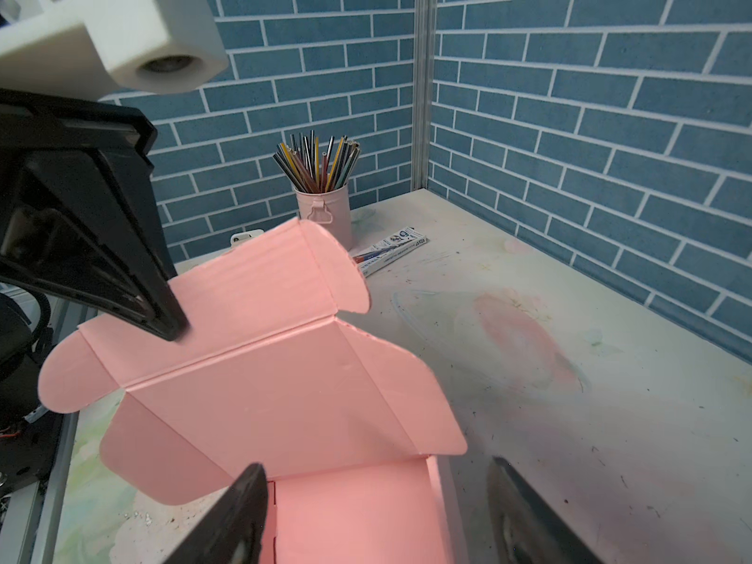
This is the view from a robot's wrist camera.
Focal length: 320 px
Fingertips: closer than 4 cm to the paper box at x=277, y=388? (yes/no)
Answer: no
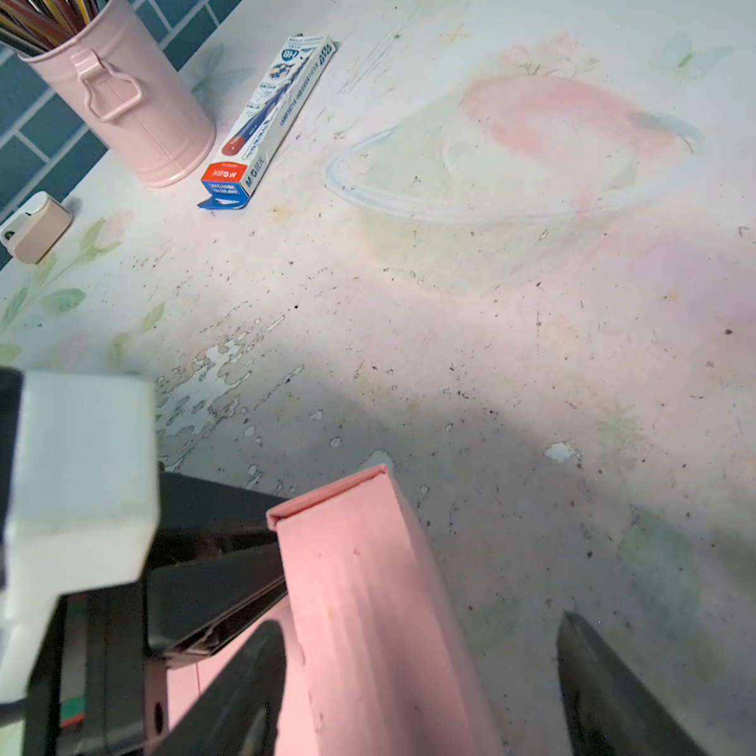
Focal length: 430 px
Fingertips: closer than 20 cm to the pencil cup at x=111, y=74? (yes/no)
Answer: no
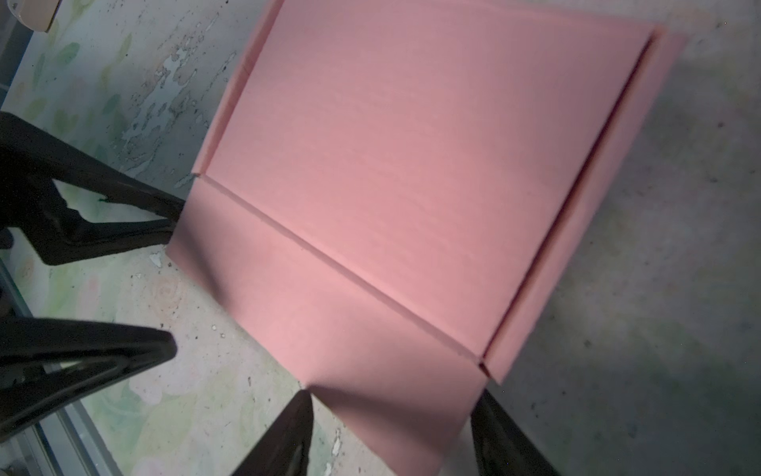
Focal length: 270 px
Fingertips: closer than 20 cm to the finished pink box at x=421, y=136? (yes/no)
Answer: yes
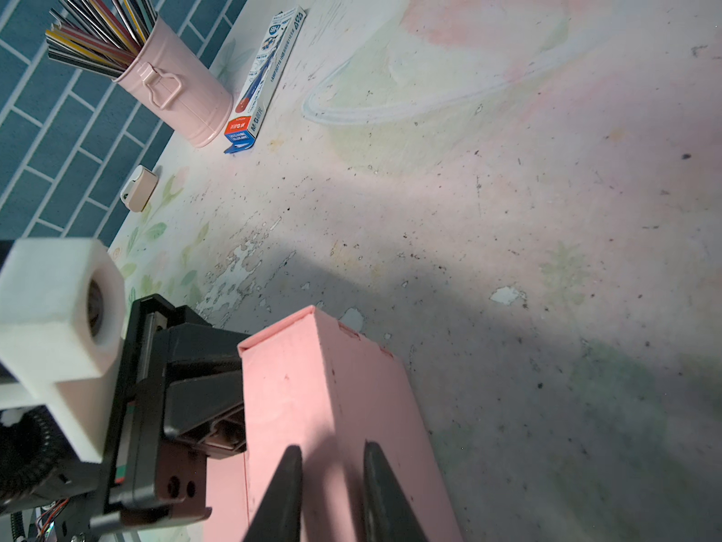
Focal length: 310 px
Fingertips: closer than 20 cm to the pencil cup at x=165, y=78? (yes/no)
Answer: no
